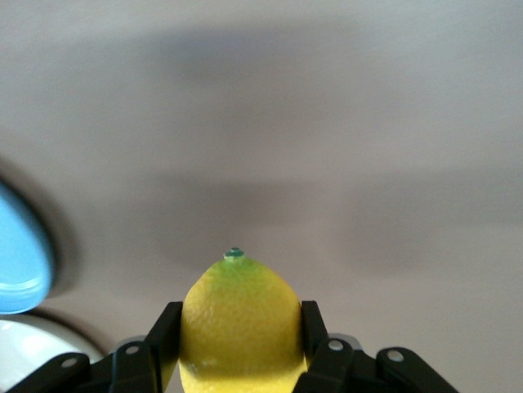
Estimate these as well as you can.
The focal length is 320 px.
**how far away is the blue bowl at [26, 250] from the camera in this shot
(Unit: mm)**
About 322 millimeters from the camera.

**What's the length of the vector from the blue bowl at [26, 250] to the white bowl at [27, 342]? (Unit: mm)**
About 178 millimeters, straight-line.

